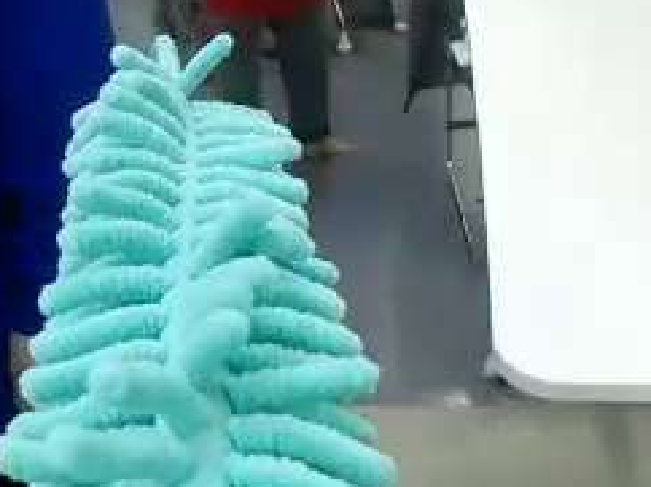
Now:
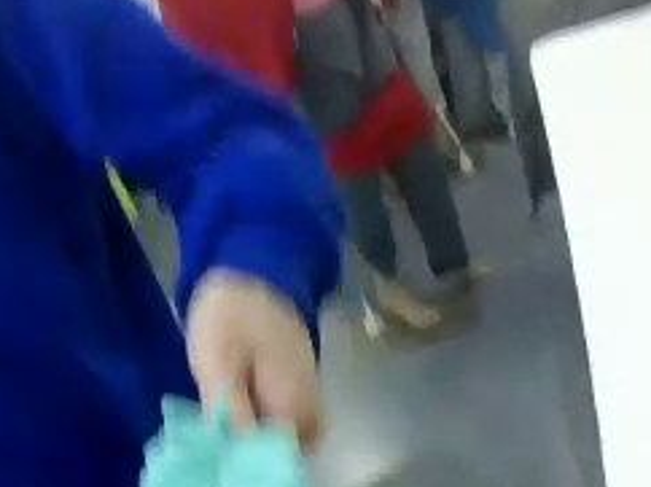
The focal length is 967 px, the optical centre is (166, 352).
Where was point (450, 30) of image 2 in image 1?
out of view
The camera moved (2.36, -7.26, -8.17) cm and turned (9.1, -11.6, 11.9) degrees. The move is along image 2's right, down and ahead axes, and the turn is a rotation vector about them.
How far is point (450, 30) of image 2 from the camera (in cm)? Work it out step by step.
Match in image 1: out of view, so can't triangulate
Depth by eye ≈ 300.1 cm
